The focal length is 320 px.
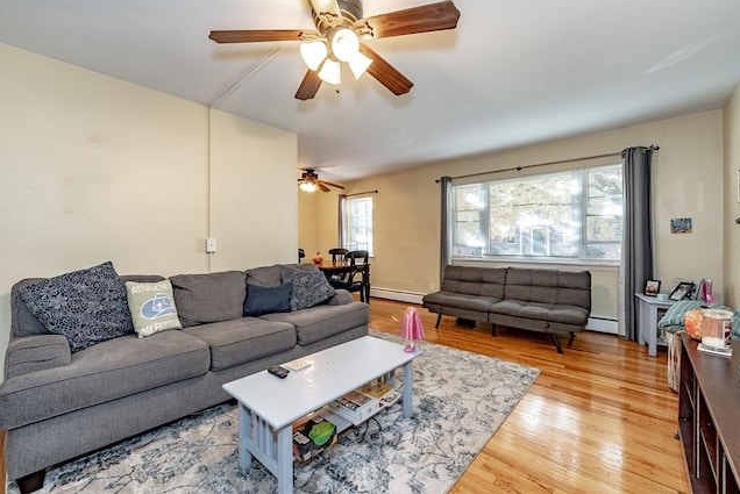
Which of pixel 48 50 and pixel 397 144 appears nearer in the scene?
pixel 48 50

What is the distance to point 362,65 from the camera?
67.9 inches

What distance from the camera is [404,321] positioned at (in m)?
2.20

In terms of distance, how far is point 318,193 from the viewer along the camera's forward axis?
292 inches

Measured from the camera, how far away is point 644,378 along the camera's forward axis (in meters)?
2.67

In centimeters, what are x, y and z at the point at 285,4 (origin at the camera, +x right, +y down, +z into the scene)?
(-46, -133, 176)

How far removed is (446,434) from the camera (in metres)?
1.93

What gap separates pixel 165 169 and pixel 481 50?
9.07 ft

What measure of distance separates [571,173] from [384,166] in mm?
2800

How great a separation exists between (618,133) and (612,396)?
3.01 m

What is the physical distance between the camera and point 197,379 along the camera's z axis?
6.78ft

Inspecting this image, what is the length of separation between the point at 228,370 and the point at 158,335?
524 millimetres

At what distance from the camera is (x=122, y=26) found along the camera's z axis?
77.7 inches

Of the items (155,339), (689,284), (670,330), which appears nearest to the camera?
(155,339)

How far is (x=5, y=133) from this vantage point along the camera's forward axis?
7.21ft

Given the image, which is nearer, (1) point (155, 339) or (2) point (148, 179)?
(1) point (155, 339)

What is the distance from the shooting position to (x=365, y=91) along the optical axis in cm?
283

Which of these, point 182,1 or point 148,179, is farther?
point 148,179

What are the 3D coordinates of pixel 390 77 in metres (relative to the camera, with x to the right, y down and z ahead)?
(0.12, -1.04, 1.97)

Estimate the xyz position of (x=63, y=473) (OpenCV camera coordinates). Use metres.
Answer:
(-1.52, 1.13, 1.61)

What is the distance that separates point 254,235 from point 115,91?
5.47ft

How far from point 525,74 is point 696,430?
2.44 meters

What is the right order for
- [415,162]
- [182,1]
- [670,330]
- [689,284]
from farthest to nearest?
[415,162] → [689,284] → [670,330] → [182,1]
